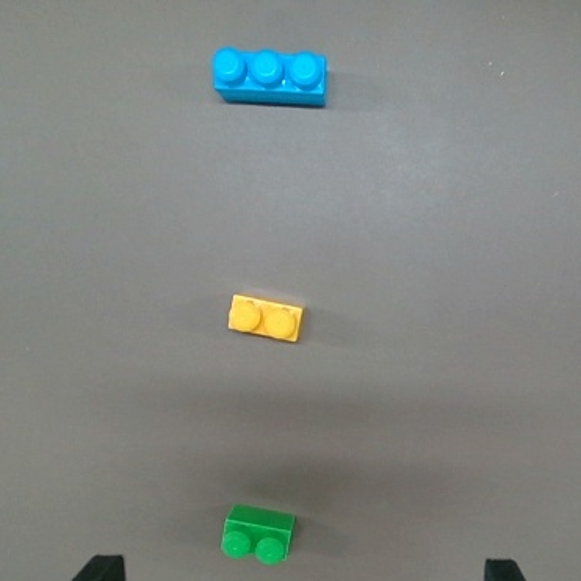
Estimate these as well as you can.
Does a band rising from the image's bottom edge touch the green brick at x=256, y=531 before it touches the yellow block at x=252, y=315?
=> yes
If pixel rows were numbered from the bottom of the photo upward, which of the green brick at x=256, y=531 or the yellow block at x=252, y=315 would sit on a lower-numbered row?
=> the green brick
